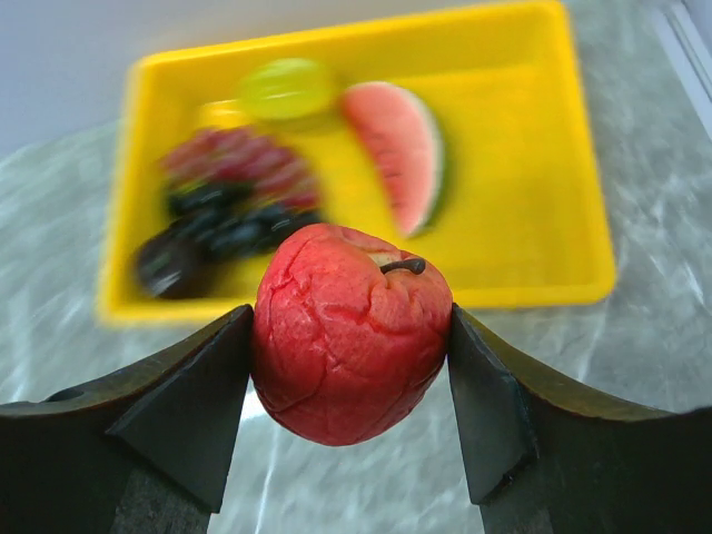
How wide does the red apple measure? 58 mm
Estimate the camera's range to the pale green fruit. 383 mm
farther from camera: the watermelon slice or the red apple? the watermelon slice
